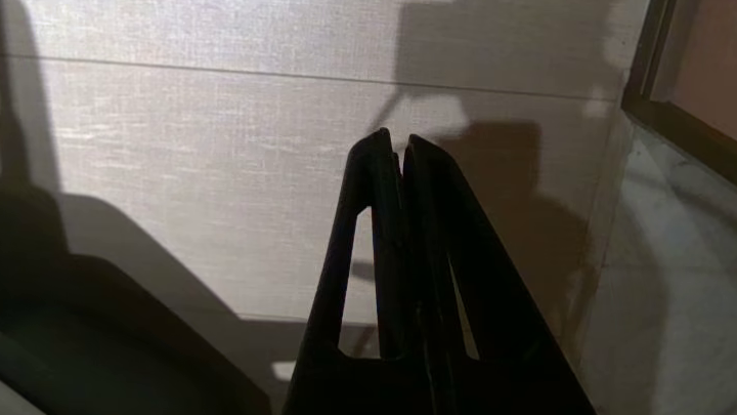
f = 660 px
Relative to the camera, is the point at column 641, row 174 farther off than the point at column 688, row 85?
Yes.

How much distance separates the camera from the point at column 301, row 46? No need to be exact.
Around 0.45 m.

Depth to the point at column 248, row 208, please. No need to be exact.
Around 0.49 m.

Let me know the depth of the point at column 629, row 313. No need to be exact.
Around 0.54 m.

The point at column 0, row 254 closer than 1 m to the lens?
Yes.

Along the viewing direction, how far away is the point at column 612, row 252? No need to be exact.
Around 0.51 m.

